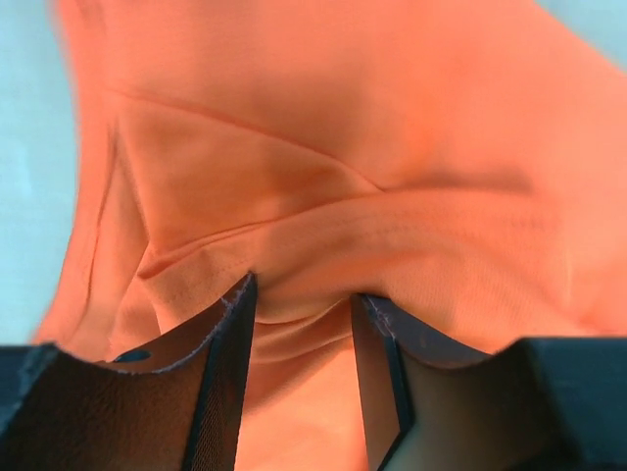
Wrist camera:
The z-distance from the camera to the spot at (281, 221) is 14.4 centimetres.
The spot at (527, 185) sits 13.9 centimetres from the camera.
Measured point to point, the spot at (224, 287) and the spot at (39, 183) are 7.6 centimetres apart.
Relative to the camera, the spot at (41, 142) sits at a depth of 13.3 centimetres.
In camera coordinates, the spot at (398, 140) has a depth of 13.4 centimetres.
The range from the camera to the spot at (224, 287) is 14.8 centimetres.
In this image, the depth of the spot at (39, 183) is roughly 13.8 centimetres.
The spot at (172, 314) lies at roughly 15.0 centimetres from the camera.
